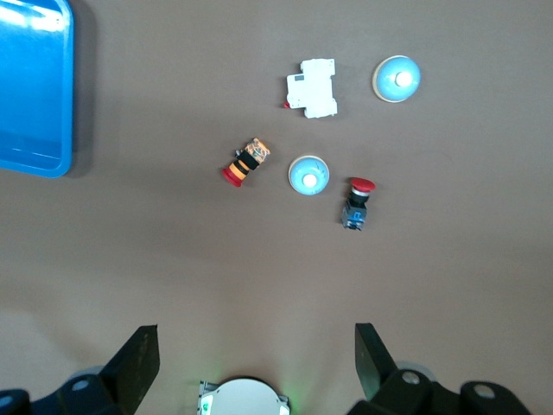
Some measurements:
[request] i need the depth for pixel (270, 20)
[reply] 0.466 m
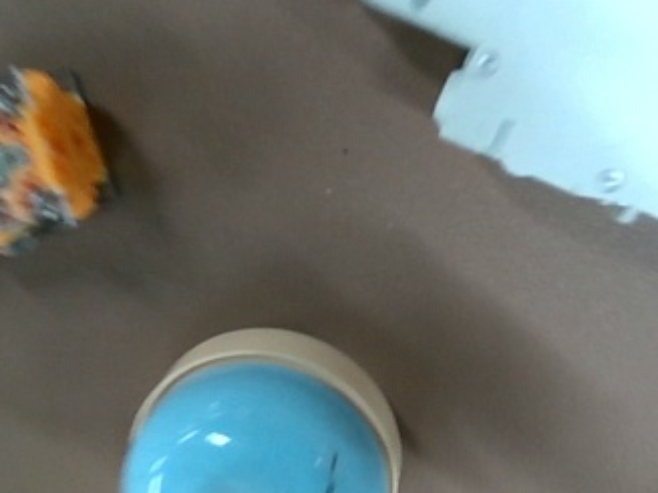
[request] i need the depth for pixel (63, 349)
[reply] 0.194 m
